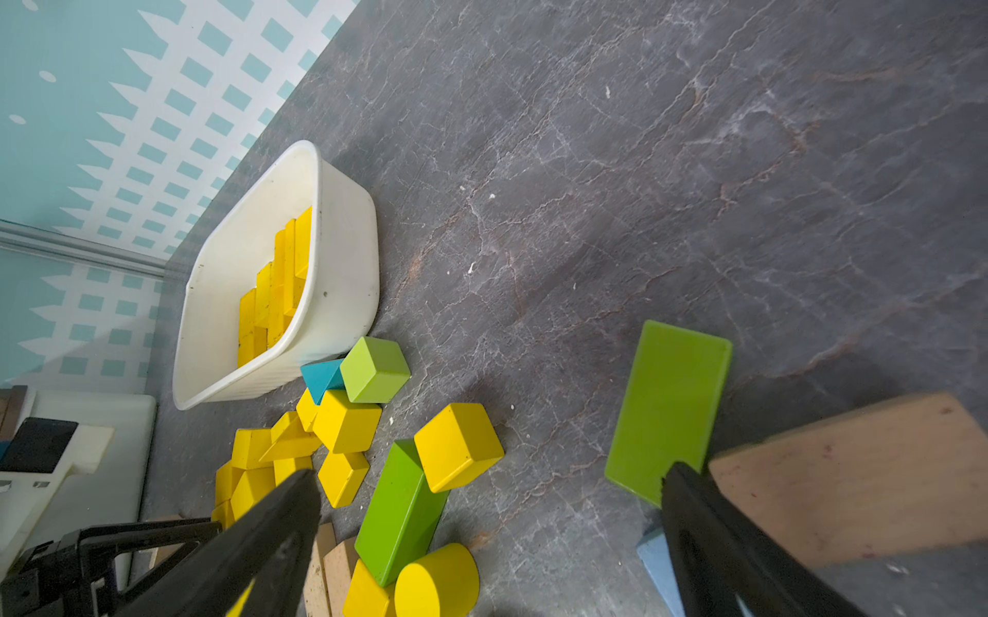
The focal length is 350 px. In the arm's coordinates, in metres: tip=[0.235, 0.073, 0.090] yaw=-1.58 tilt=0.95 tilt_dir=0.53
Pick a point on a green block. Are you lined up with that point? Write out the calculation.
Green block: pixel (681, 365)
Going straight down, the gripper lands at: (592, 465)
Error right in the picture ≈ 0.045 m
Error up in the picture ≈ 0.036 m
Picture right, in the arm's axes = (cos(yaw), sin(yaw)) = (cos(-1.58), sin(-1.58)) = (-0.009, -1.000)
Picture up, in the arm's axes = (-sin(yaw), cos(yaw)) = (1.000, -0.009)
Move = error right × picture right + error up × picture up = 0.045 × (-0.009, -1.000) + 0.036 × (1.000, -0.009) = (0.036, -0.045) m
New position = tip + move = (0.235, 0.073) + (0.036, -0.045) = (0.271, 0.028) m
Length of the move = √(0.036² + (-0.045)²) = 0.058 m
Lined up (within 0.02 m)? 0.058 ≥ 0.02, so no
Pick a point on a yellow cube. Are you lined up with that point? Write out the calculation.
Yellow cube: pixel (458, 444)
Going straight down, the gripper lands at: (592, 465)
Error right in the picture ≈ -0.055 m
Error up in the picture ≈ 0.007 m
Picture right, in the arm's axes = (cos(yaw), sin(yaw)) = (cos(-1.58), sin(-1.58)) = (-0.009, -1.000)
Picture up, in the arm's axes = (-sin(yaw), cos(yaw)) = (1.000, -0.009)
Move = error right × picture right + error up × picture up = -0.055 × (-0.009, -1.000) + 0.007 × (1.000, -0.009) = (0.007, 0.055) m
New position = tip + move = (0.235, 0.073) + (0.007, 0.055) = (0.242, 0.128) m
Length of the move = √(0.007² + 0.055²) = 0.055 m
Lined up (within 0.02 m)? 0.055 ≥ 0.02, so no
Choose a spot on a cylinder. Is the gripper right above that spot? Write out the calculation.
Cylinder: pixel (437, 587)
Going straight down, the gripper lands at: (592, 465)
Error right in the picture ≈ -0.068 m
Error up in the picture ≈ -0.051 m
Picture right, in the arm's axes = (cos(yaw), sin(yaw)) = (cos(-1.58), sin(-1.58)) = (-0.009, -1.000)
Picture up, in the arm's axes = (-sin(yaw), cos(yaw)) = (1.000, -0.009)
Move = error right × picture right + error up × picture up = -0.068 × (-0.009, -1.000) + (-0.051) × (1.000, -0.009) = (-0.050, 0.068) m
New position = tip + move = (0.235, 0.073) + (-0.050, 0.068) = (0.185, 0.141) m
Length of the move = √((-0.050)² + 0.068²) = 0.084 m
Lined up (within 0.02 m)? 0.084 ≥ 0.02, so no
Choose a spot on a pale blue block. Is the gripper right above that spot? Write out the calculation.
Pale blue block: pixel (324, 378)
Going straight down, the gripper lands at: (592, 465)
Error right in the picture ≈ -0.178 m
Error up in the picture ≈ 0.043 m
Picture right, in the arm's axes = (cos(yaw), sin(yaw)) = (cos(-1.58), sin(-1.58)) = (-0.009, -1.000)
Picture up, in the arm's axes = (-sin(yaw), cos(yaw)) = (1.000, -0.009)
Move = error right × picture right + error up × picture up = -0.178 × (-0.009, -1.000) + 0.043 × (1.000, -0.009) = (0.045, 0.178) m
New position = tip + move = (0.235, 0.073) + (0.045, 0.178) = (0.280, 0.251) m
Length of the move = √(0.045² + 0.178²) = 0.184 m
Lined up (within 0.02 m)? 0.184 ≥ 0.02, so no
